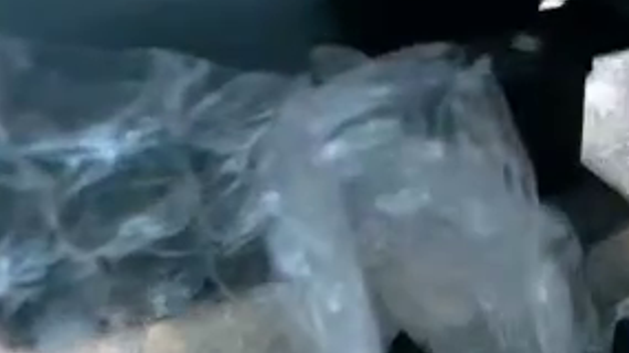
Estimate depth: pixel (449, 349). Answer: 9.7 cm
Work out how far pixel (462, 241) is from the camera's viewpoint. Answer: 10.0 cm
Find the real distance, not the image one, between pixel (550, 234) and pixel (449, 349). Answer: 2.4 cm
